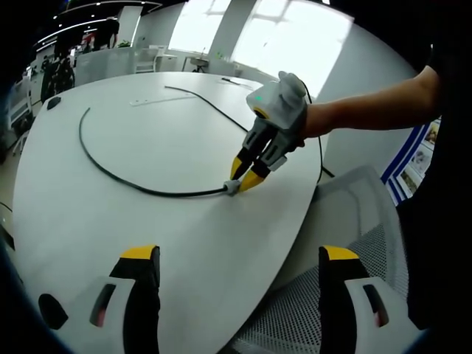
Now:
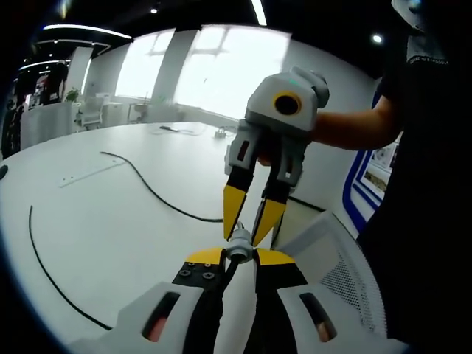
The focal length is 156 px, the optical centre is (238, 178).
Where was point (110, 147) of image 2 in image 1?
[177, 85]
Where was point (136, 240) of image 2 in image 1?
[214, 145]
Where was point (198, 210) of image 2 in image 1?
hidden
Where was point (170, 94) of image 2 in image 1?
[229, 52]
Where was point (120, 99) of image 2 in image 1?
[174, 53]
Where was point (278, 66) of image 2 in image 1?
[339, 45]
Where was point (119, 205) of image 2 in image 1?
[196, 121]
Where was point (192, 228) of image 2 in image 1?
hidden
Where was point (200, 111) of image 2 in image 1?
[257, 72]
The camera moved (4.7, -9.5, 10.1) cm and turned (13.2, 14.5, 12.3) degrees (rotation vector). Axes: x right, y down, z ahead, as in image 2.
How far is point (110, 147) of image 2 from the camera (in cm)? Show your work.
Same point in image 1: (177, 85)
Lens distortion: too large to triangulate
Depth by eye ≈ 53.8 cm
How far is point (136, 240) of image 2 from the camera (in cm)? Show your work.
Same point in image 1: (214, 145)
Lens distortion: too large to triangulate
Depth by eye ≈ 24.4 cm
